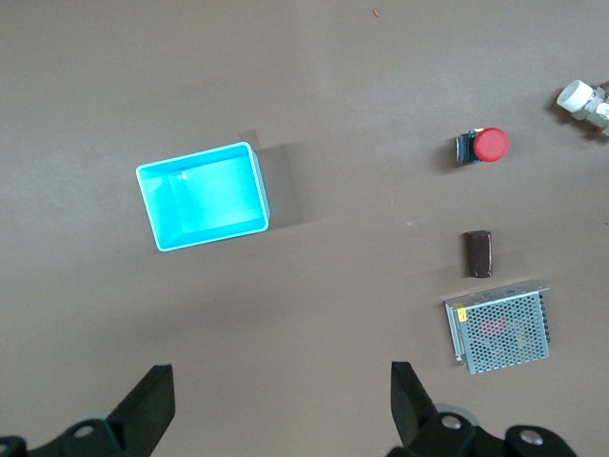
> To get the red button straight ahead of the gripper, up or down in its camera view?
up
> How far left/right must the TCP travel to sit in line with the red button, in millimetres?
218mm to the right
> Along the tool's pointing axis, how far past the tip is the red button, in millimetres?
about 265mm
